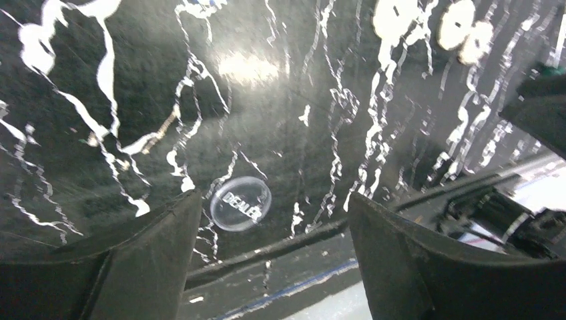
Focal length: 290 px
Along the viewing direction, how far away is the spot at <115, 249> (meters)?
0.075 m
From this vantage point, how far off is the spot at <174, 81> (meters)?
0.164 m
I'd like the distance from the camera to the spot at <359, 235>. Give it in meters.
0.131 m
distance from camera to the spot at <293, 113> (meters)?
0.214 m
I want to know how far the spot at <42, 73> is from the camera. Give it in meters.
0.134 m
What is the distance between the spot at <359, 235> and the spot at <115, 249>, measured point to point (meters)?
0.098 m
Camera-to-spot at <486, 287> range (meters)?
0.052 m
